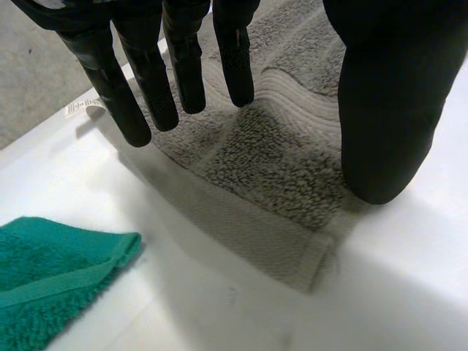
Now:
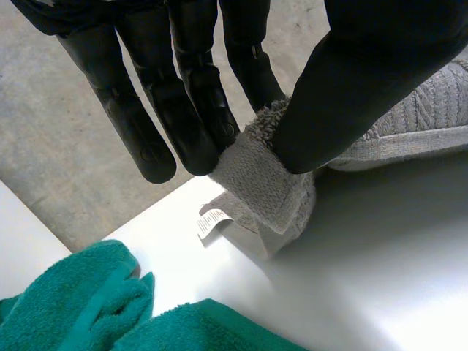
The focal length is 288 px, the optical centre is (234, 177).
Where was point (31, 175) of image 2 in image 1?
out of view
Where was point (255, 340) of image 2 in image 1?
[63, 239]
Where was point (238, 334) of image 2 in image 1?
[45, 239]
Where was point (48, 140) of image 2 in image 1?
out of view
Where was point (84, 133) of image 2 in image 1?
out of view
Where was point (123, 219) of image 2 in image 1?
out of view
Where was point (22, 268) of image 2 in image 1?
out of view
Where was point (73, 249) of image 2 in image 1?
out of view
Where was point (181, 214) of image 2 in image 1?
[23, 157]
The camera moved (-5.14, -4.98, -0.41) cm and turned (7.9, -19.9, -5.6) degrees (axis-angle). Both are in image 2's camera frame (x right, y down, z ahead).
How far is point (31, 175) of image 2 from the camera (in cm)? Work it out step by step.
Match in image 1: out of view, so can't triangulate
Depth ≈ 54.4 cm
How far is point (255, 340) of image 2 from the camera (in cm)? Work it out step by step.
Match in image 1: (63, 239)
Lens distortion: small
With the camera's turn undone = (63, 239) rotated by (-7.9, 19.9, 5.6) degrees = (169, 260)
Parallax in x = 169 - 255 = -86 px
Pixels from centre = 169 - 234 = -65 px
Depth = (focal length · move right - pixels from centre · move ahead) / parallax = (288 · (-5.14) - (-65) · (-0.41)) / (-86) = (-1480.32 - 26.65) / (-86) = -1506.97 / (-86) = 17.5 cm
